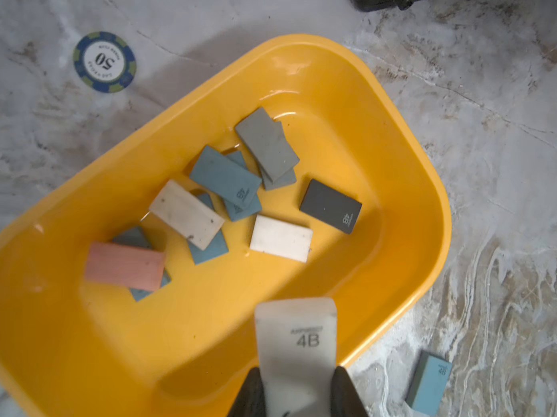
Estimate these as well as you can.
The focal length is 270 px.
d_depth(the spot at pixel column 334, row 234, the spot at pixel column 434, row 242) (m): 0.05
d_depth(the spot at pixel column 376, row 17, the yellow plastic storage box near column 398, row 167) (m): 0.05
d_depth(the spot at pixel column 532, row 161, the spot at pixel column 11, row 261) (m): 0.09
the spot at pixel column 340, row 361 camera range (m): 0.15
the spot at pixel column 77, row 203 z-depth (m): 0.15
